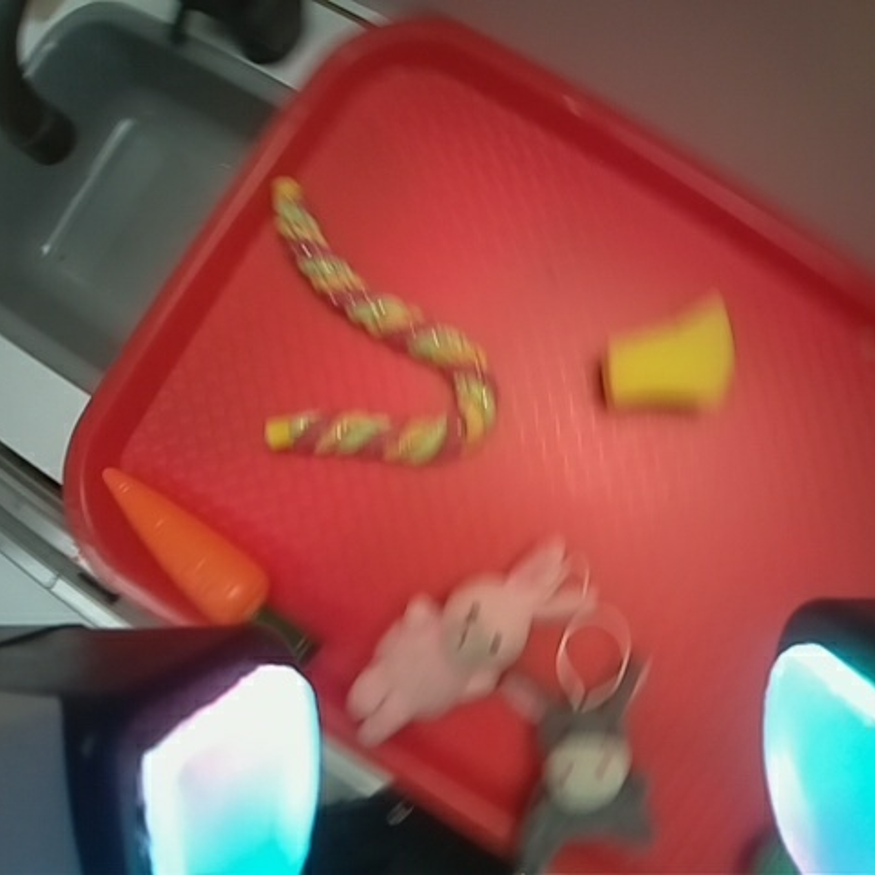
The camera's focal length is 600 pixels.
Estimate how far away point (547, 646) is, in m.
0.266
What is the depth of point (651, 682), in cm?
26.8
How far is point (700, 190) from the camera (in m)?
0.274
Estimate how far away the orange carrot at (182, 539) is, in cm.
25.0
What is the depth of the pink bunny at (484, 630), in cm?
24.8
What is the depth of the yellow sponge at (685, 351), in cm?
25.2
